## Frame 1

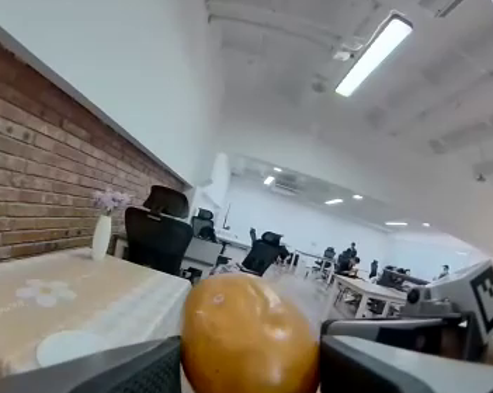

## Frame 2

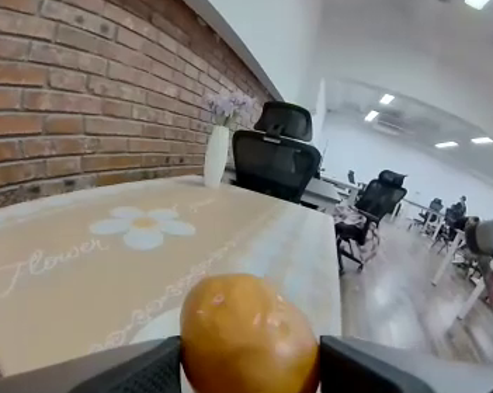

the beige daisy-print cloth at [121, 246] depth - 0.28 meters
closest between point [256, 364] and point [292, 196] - Point [256, 364]
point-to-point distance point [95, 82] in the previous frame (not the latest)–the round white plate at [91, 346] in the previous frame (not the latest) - 1.03 meters
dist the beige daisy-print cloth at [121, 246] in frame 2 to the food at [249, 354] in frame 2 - 0.28 meters
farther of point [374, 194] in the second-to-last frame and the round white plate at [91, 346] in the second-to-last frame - Point [374, 194] in the second-to-last frame
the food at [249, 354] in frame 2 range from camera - 0.06 meters
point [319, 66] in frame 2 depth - 2.66 meters
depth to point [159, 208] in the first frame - 1.40 meters
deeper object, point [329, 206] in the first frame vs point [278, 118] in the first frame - Point [329, 206] in the first frame
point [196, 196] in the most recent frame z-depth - 0.61 meters
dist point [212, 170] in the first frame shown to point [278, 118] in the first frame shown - 1.37 meters
